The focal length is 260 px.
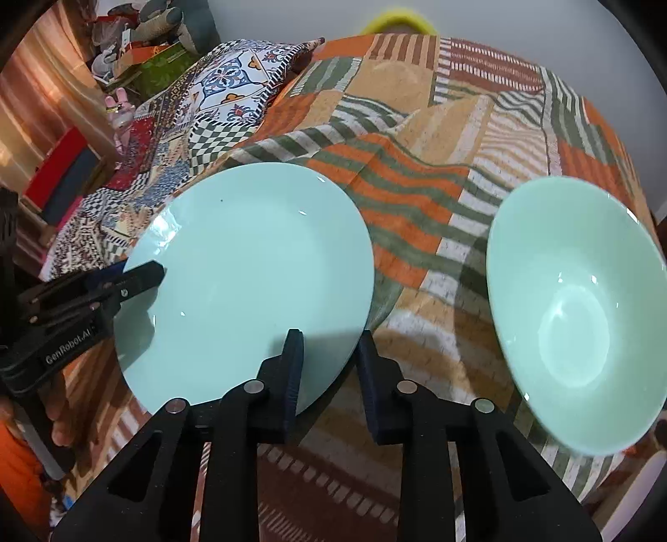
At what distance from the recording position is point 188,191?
0.175 metres

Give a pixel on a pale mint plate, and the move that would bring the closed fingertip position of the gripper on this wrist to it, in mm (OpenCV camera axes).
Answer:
(250, 271), offset (-47, -40, 23)

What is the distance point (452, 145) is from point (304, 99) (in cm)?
21.3

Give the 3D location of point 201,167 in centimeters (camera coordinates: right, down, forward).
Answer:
(-17.8, -15.5, 31.2)

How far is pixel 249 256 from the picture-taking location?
0.511 ft

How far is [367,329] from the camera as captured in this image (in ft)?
0.388

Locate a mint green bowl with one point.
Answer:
[575, 313]

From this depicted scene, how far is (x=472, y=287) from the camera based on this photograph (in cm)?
12.2

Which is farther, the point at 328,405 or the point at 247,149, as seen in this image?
the point at 247,149

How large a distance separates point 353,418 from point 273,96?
457 millimetres

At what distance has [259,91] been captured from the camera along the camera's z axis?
0.345 m

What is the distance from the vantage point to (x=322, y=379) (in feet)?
0.359

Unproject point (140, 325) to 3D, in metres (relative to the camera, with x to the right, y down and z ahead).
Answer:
(-0.127, 0.033, 0.140)

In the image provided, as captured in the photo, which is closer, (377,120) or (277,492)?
(277,492)

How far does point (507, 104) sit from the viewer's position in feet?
0.723

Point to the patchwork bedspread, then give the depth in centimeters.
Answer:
(417,196), 15.8 centimeters

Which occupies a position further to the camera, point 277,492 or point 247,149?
point 247,149

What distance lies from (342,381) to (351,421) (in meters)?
0.020

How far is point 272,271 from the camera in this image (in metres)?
0.148

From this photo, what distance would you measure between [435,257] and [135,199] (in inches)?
18.04
